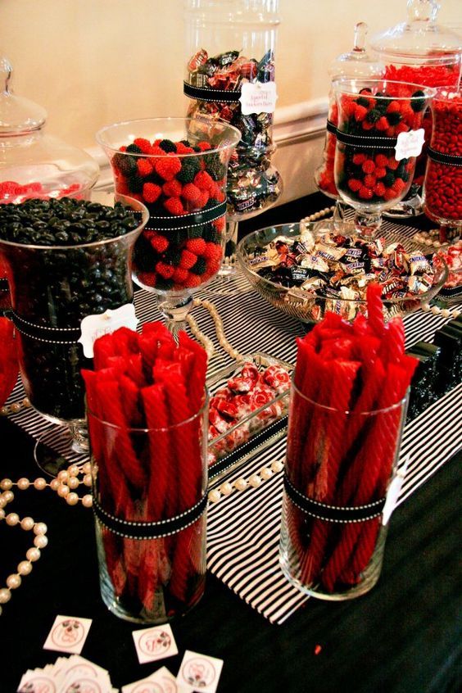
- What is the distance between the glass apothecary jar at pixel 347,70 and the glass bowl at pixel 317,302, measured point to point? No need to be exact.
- 57 cm.
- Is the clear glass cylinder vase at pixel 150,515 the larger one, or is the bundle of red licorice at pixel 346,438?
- The bundle of red licorice.
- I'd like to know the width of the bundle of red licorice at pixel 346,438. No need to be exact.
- 8 cm.
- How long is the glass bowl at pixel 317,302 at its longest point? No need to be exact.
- 23 cm.
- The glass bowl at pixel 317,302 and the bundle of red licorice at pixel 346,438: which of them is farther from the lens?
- The glass bowl.
